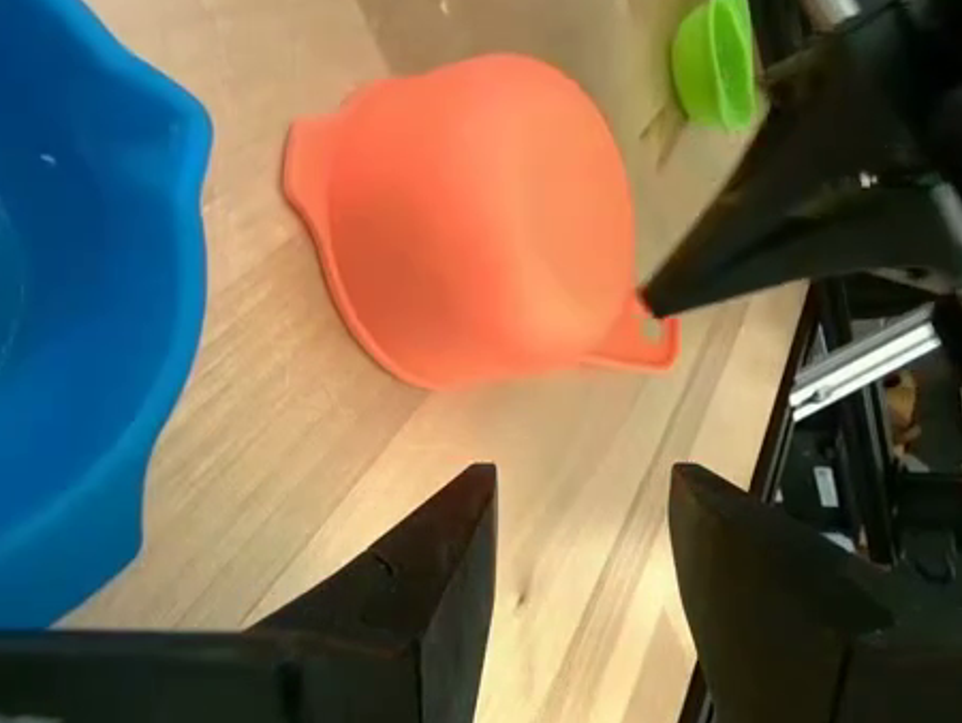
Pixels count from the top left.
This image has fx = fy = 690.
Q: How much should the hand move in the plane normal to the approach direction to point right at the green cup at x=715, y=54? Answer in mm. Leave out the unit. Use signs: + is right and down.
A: 68, -80
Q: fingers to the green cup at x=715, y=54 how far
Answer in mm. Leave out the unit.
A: 231
